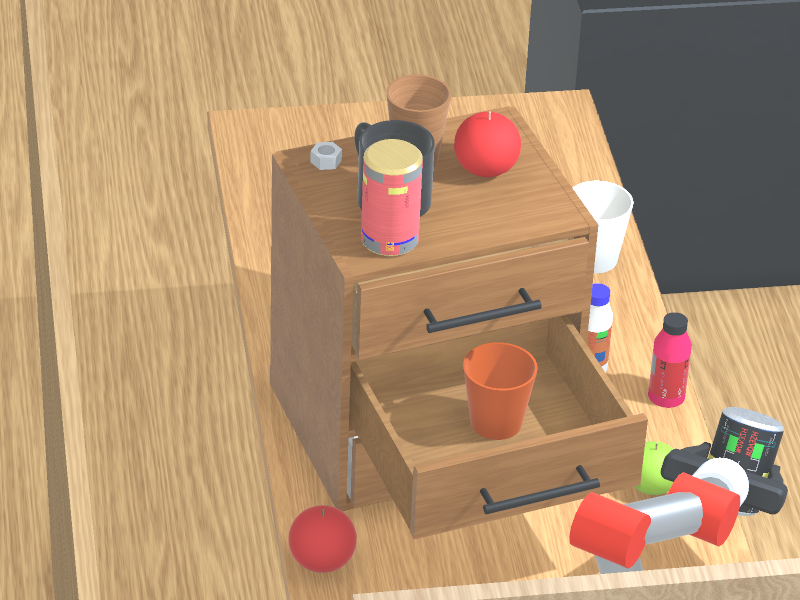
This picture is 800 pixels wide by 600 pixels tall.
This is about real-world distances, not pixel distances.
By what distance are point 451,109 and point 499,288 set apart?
848mm

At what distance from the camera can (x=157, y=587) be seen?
15.135ft

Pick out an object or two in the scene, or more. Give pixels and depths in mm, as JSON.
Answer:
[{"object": "bottle", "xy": [670, 362], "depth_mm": 3597}, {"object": "cup", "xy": [498, 388], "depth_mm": 3420}]

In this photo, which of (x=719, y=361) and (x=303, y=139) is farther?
(x=719, y=361)

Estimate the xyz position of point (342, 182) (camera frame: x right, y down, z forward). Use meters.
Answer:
(-0.067, -0.138, 3.388)

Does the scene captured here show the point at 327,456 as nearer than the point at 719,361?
Yes

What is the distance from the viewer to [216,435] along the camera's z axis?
490.1 centimetres

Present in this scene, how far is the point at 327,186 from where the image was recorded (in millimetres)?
3381

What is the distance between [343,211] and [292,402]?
0.326m

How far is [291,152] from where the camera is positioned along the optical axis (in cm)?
343.1

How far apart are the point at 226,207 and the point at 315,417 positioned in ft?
1.786

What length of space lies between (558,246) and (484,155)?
13.9cm

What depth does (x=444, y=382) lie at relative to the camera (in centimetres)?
346.7

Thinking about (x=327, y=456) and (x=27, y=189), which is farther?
(x=27, y=189)

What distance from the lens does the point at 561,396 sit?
11.332ft

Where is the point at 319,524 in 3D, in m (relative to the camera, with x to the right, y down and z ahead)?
(-0.093, 0.260, 3.350)

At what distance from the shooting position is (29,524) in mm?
4716

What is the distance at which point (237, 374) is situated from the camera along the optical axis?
502.7 centimetres
